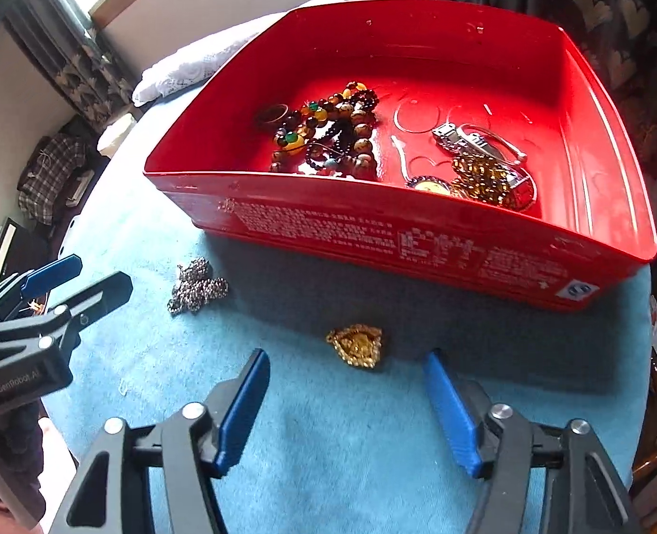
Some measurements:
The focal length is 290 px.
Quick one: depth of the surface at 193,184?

12.2 centimetres.

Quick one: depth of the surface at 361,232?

11.7 centimetres.

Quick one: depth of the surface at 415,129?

18.2 centimetres.

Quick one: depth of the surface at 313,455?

11.8 centimetres.

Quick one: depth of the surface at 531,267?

9.1 centimetres.

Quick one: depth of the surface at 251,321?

15.5 centimetres.

